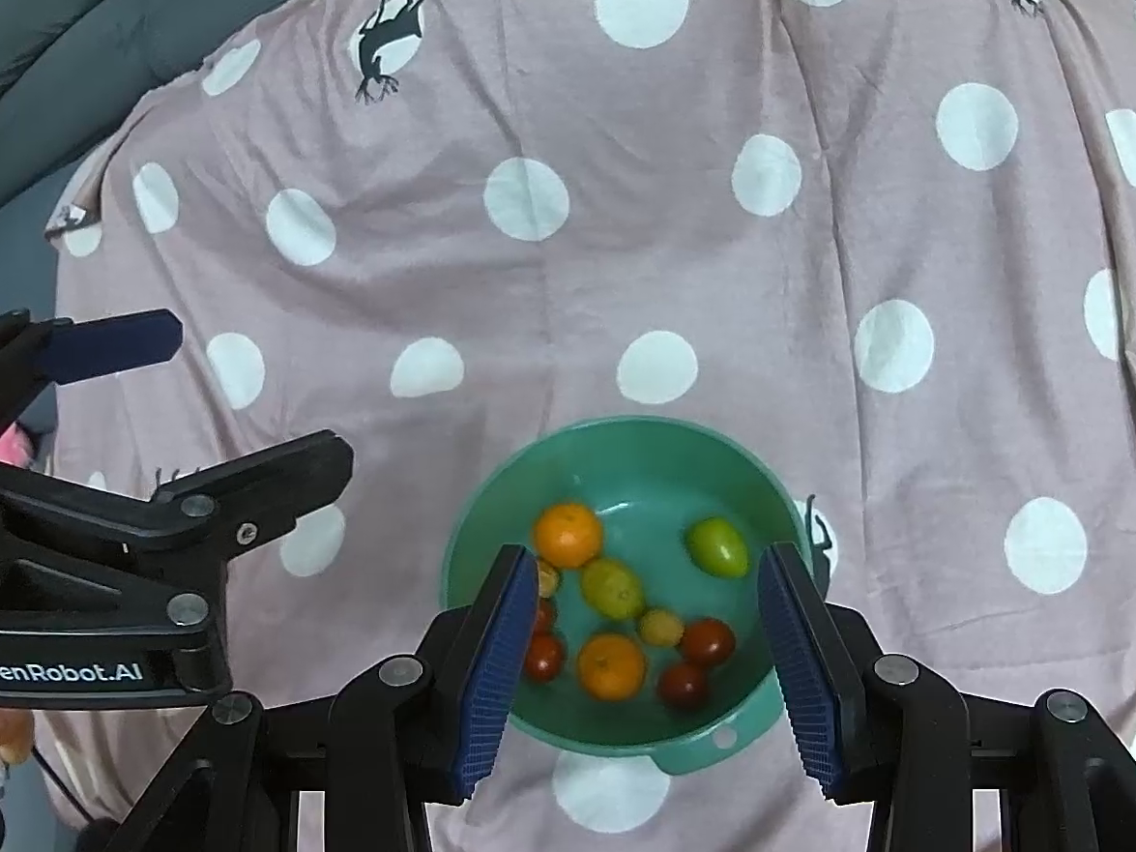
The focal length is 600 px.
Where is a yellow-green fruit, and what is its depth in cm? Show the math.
Pixel: (613, 588)
Endpoints: (595, 560), (628, 619)
Apparent span = √((628 - 595)² + (619 - 560)²) = 68 px
Real span ≈ 4.2 cm
Depth = focal length × real span / apparent span = 600 × 4.2 / 68 = 37.1 cm
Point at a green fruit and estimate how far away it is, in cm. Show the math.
Pixel: (716, 546)
Endpoints: (707, 519), (727, 578)
Apparent span = √((727 - 707)² + (578 - 519)²) = 62 px
Real span ≈ 4.1 cm
Depth = focal length × real span / apparent span = 600 × 4.1 / 62 = 39.7 cm
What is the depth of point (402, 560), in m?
0.404
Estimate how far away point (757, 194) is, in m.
0.469
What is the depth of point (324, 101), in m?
0.380
